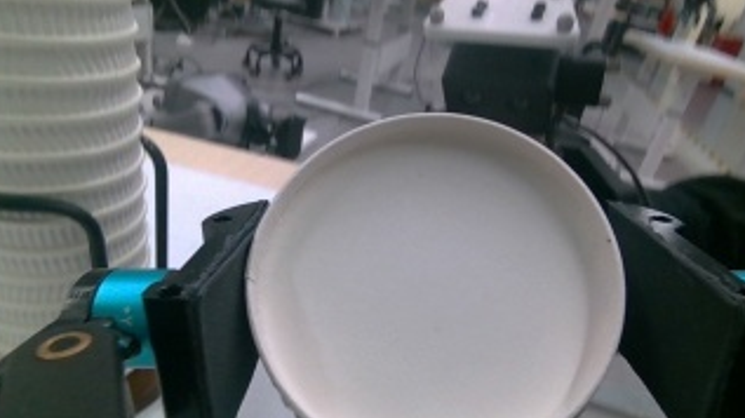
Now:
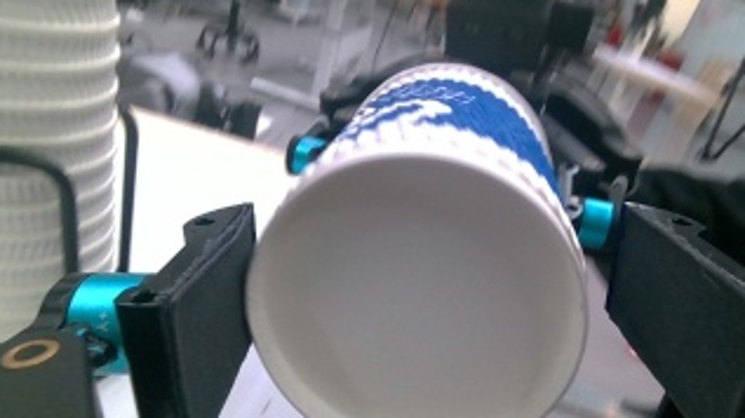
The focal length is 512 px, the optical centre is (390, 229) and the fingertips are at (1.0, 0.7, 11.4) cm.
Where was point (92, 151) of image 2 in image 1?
[120, 192]
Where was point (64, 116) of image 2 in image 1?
[89, 161]
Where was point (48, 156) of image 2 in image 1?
[75, 201]
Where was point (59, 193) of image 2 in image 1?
[88, 237]
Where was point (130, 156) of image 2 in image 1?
[160, 189]
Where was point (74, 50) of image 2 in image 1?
[94, 98]
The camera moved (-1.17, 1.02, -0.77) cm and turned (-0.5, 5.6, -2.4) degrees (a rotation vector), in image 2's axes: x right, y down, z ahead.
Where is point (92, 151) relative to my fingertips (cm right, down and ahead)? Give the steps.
Match in image 1: (120, 192)
Lens distortion: small
With the camera's turn undone = (120, 192) rotated by (0.5, -5.6, 2.4) degrees = (54, 172)
Parallax in x = 54 − 92 = -38 px
Pixels from centre = 54 − 390 = -336 px
Depth = (focal length × move right − pixels from centre × move ahead) ÷ parallax = (512 × (-1.17) − (-336) × (-0.77)) ÷ (-38) = (-599.04 − 258.72) ÷ (-38) = -857.76 ÷ (-38) = 22.6 cm
Right of the camera ≈ -13.3 cm
Down from the camera ≈ -3.5 cm
From the fingertips = (right, down, depth) − fingertips = (-13.3, -3.5, 22.6) − (1.0, 0.7, 11.4) = (-14.3, -4.2, 11.2) cm
Would the fingertips close on that exact spot? no
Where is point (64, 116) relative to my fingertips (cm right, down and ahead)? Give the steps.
Match in image 1: (89, 161)
Lens distortion: small
With the camera's turn undone = (89, 161) rotated by (0.5, -5.6, 2.4) degrees = (20, 137)
Parallax in x = 20 − 64 = -44 px
Pixels from centre = 20 − 390 = -370 px
Depth = (focal length × move right − pixels from centre × move ahead) ÷ parallax = (512 × (-1.17) − (-370) × (-0.77)) ÷ (-44) = (-599.04 − 284.9) ÷ (-44) = -883.94 ÷ (-44) = 20.1 cm
Right of the camera = (x − centre x) × depth ÷ focal length = (64 − 390) × 20.1 ÷ 512 = -12.8 cm
Down from the camera = (y − centre y) × depth ÷ focal length = (116 − 229) × 20.1 ÷ 512 = -4.4 cm
From the fingertips = (right, down, depth) − fingertips = (-12.8, -4.4, 20.1) − (1.0, 0.7, 11.4) = (-13.8, -5.1, 8.7) cm
Would the fingertips close on that exact spot? no
